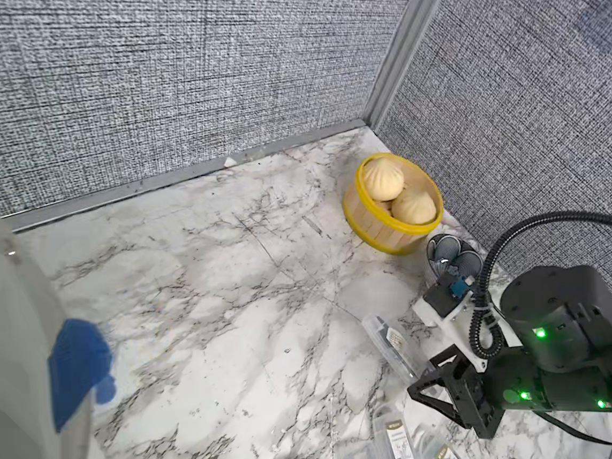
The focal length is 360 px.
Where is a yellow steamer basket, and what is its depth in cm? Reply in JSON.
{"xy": [395, 236], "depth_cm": 57.3}
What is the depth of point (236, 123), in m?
0.581
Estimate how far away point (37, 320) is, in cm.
19.4
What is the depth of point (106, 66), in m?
0.397
